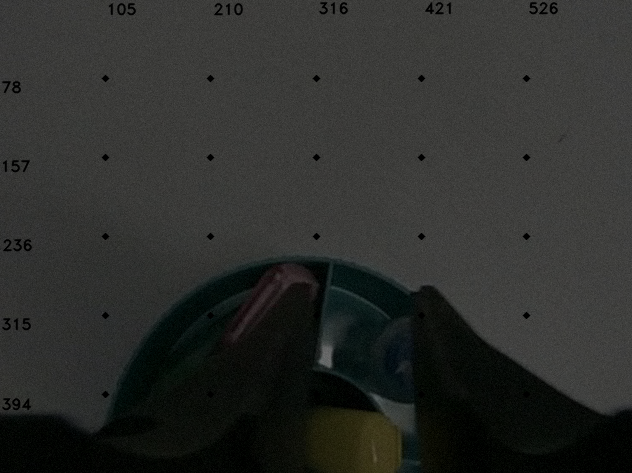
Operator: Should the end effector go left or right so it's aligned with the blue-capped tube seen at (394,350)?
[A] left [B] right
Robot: B
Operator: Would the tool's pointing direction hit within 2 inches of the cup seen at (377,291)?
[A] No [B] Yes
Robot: A
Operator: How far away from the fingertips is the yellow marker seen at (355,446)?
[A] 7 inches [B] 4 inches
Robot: B
